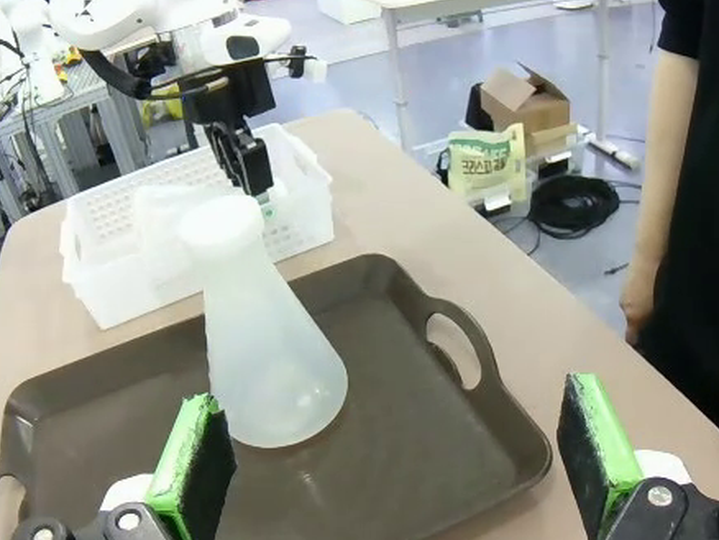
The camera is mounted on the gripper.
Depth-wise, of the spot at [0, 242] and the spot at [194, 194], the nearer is the spot at [194, 194].
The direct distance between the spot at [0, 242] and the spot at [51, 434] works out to 2853 mm.
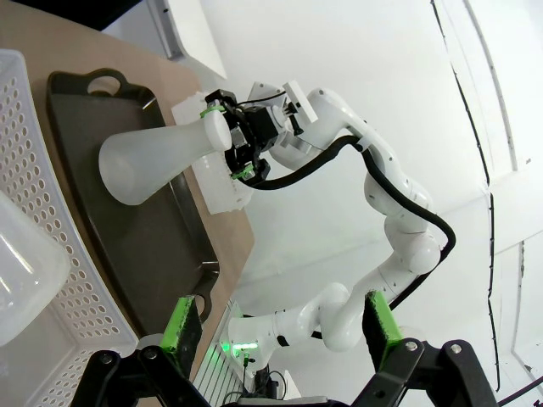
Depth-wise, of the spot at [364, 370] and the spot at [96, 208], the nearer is the spot at [96, 208].
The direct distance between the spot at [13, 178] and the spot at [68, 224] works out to 73 mm.
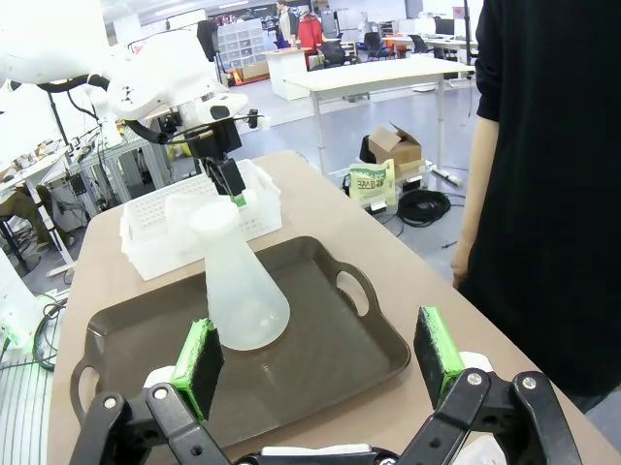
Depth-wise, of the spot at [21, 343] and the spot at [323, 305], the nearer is the spot at [323, 305].
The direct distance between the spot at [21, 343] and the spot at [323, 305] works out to 765 mm.
